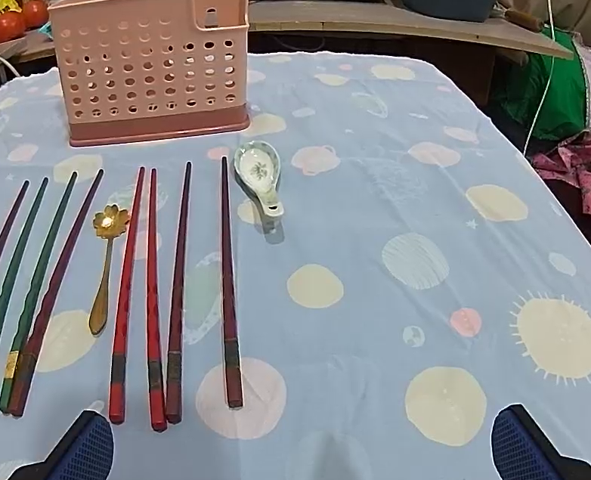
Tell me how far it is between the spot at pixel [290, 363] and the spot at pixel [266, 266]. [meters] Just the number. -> 0.076
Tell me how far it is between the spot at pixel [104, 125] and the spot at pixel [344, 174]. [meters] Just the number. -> 0.239
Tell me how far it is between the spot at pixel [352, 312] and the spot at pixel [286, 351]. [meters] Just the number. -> 0.047
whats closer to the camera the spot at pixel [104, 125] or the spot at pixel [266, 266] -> spot at pixel [266, 266]
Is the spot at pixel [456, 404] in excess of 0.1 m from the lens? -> yes
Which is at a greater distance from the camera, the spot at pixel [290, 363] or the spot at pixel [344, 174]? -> spot at pixel [344, 174]
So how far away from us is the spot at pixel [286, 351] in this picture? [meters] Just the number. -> 0.248
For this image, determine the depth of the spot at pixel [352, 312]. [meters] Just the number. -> 0.269
